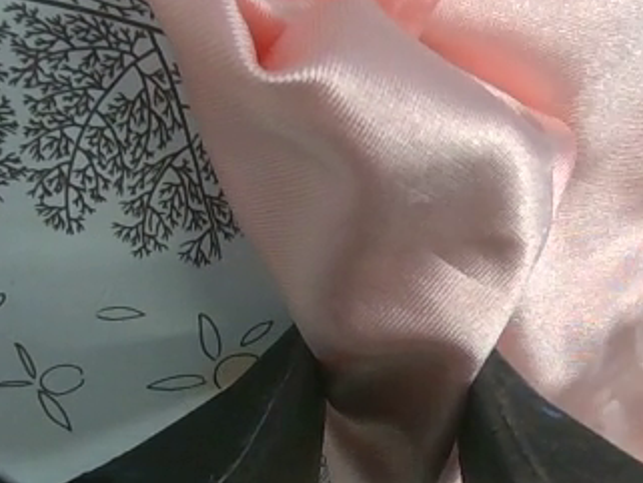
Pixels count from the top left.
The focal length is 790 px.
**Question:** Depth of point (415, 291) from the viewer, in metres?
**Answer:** approximately 0.122 metres

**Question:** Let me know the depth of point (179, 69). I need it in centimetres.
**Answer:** approximately 11.6 centimetres

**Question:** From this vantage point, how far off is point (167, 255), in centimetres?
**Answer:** approximately 13.1 centimetres

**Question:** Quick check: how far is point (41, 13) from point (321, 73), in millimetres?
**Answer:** approximately 37 millimetres

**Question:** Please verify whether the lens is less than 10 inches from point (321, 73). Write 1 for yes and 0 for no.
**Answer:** 1

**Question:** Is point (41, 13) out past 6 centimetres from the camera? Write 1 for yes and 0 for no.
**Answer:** 1

